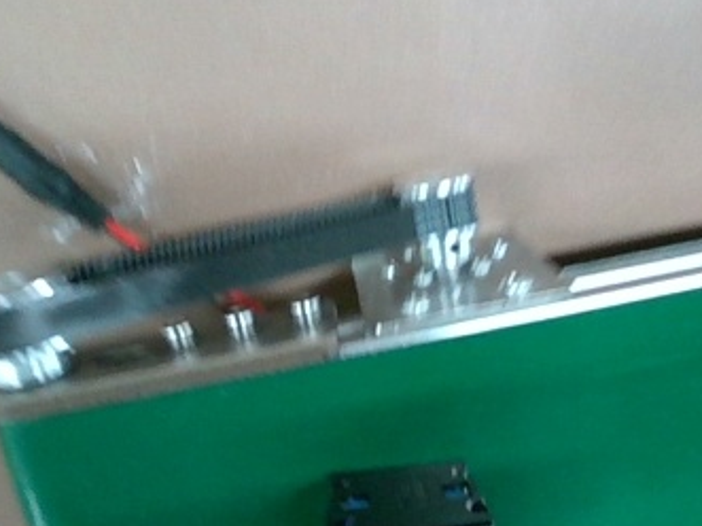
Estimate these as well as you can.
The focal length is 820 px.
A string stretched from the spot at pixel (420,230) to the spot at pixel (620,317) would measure 5 cm.
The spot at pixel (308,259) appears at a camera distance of 20 cm.
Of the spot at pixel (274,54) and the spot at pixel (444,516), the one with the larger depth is the spot at pixel (274,54).
